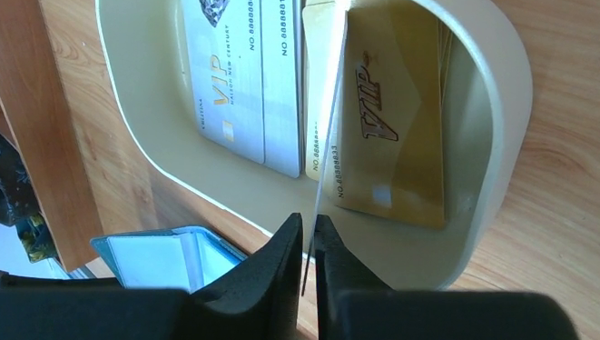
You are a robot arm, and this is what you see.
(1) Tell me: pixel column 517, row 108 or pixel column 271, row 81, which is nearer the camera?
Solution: pixel column 517, row 108
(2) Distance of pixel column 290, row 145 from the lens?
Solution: 18cm
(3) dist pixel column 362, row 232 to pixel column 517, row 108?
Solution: 8cm
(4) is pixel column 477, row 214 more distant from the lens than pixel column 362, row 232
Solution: no
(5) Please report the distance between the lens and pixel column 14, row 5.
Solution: 33cm
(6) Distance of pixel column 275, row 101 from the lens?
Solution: 18cm
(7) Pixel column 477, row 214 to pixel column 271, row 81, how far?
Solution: 11cm
